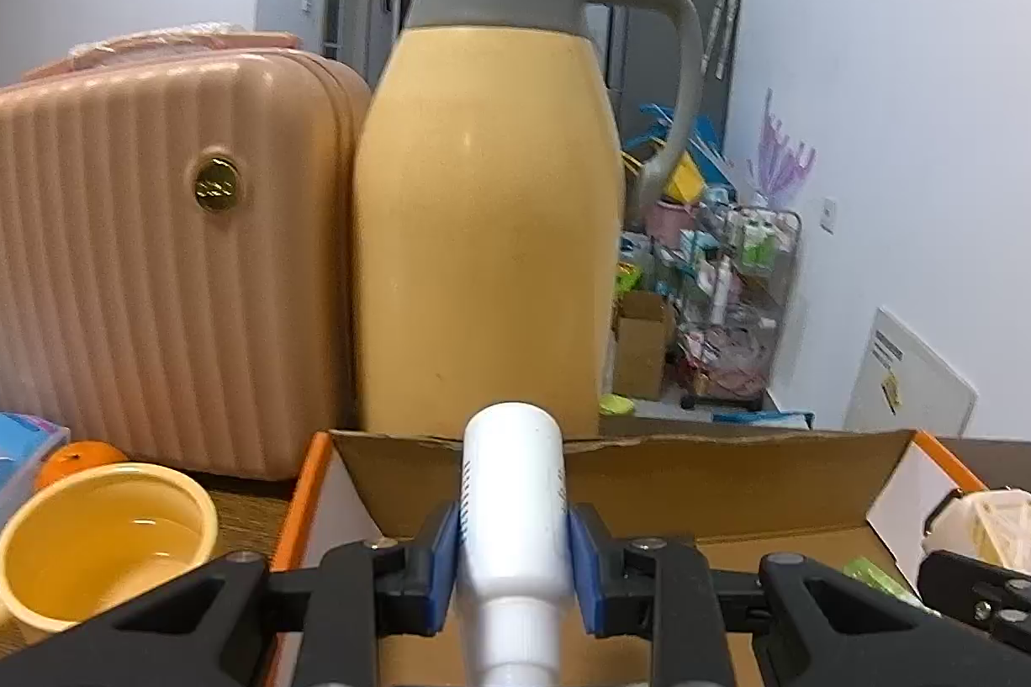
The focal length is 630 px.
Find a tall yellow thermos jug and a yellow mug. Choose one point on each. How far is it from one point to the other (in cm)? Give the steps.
Tall yellow thermos jug: at (490, 181), depth ≈ 26.7 cm
Yellow mug: at (91, 559), depth ≈ 21.8 cm
Difference across the image ≈ 23.9 cm
Depth difference = 26.7 − 21.8 = 4.9 cm
Total distance = √(difference across the image² + depth difference²) = √(23.9² + 4.9²) = 24.4 cm
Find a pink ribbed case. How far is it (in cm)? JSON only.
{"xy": [133, 240], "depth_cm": 26.9}
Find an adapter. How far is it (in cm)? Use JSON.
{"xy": [995, 538], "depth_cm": 14.6}
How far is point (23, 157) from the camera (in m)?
0.25
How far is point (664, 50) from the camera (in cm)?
251.5
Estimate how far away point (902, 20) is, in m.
1.11
